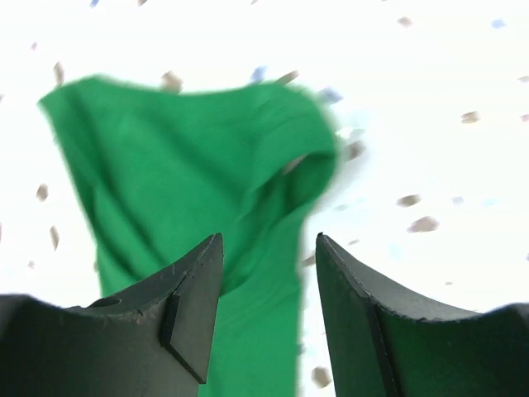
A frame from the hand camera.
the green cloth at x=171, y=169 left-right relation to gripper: left
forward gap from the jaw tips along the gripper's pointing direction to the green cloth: 11 cm
